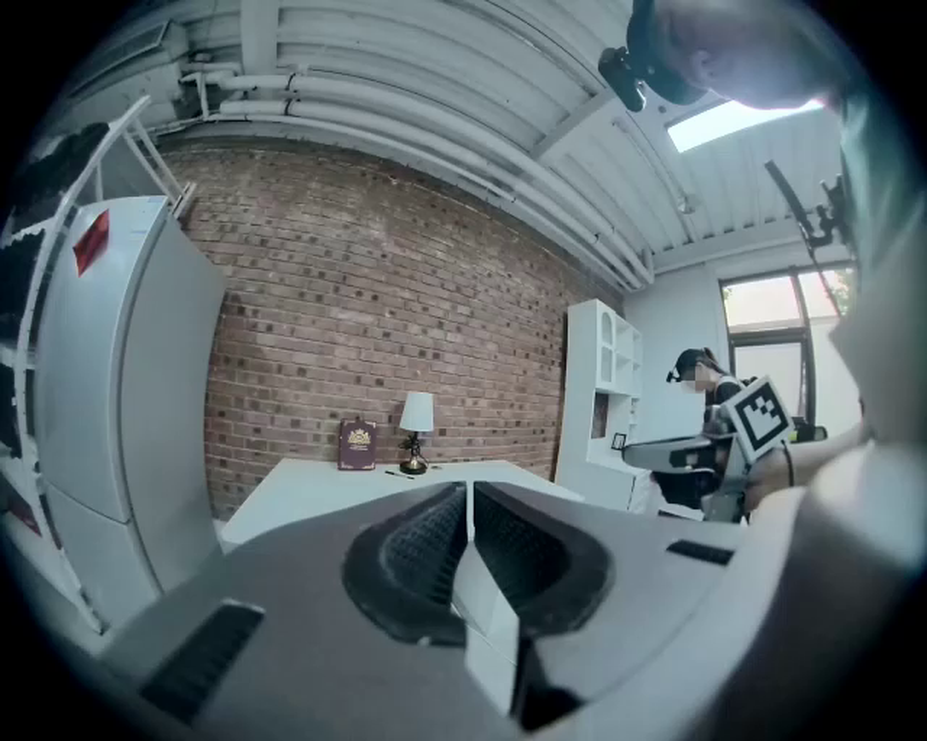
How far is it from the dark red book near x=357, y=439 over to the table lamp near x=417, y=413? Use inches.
~11.8 inches
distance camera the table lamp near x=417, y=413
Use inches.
~37.3 inches
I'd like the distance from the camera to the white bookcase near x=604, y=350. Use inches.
~56.9 inches
